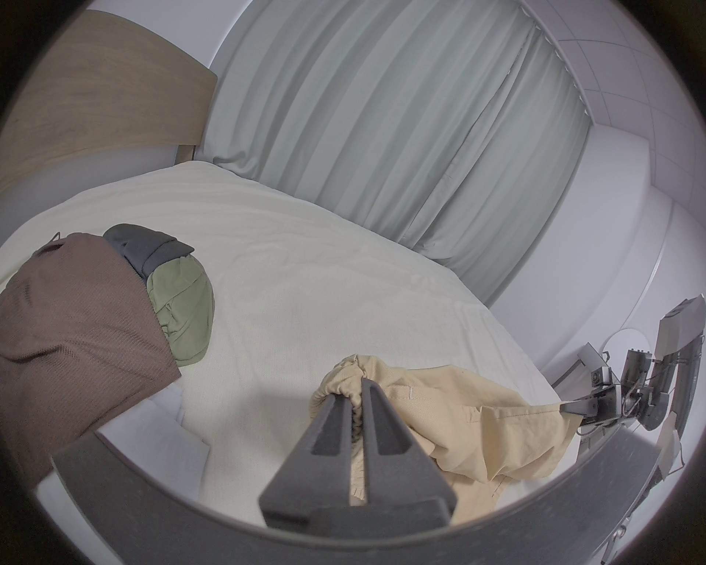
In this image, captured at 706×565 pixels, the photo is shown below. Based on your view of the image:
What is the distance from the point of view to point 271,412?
0.168 meters

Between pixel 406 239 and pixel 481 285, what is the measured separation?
38.95 inches

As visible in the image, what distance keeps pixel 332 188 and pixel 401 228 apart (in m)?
0.537

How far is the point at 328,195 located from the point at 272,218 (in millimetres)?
583

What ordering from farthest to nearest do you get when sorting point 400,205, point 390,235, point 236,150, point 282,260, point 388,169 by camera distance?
point 390,235 → point 400,205 → point 388,169 → point 236,150 → point 282,260

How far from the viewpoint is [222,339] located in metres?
0.203

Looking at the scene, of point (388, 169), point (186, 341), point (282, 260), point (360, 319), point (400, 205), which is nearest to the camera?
point (186, 341)

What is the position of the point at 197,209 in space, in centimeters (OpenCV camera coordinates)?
(-40.2, -19.1, 38.7)

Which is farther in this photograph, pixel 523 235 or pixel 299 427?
pixel 523 235

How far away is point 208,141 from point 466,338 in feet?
4.587

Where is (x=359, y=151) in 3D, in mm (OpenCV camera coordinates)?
(35, -726, 923)

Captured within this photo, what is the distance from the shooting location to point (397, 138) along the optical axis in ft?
2.978

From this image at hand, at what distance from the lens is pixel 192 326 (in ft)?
0.557

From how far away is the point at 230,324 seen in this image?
22.5 cm

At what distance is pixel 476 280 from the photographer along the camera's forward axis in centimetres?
160.2

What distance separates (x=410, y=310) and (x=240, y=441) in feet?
1.527

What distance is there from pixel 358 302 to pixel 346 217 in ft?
2.808

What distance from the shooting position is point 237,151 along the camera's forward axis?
766mm

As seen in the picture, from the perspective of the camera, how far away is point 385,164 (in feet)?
3.242

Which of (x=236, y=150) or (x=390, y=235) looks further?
(x=390, y=235)

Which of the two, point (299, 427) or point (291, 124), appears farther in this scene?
point (291, 124)

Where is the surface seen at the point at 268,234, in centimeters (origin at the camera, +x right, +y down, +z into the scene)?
(-22.3, -12.9, 46.7)

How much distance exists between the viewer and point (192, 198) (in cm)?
41.5
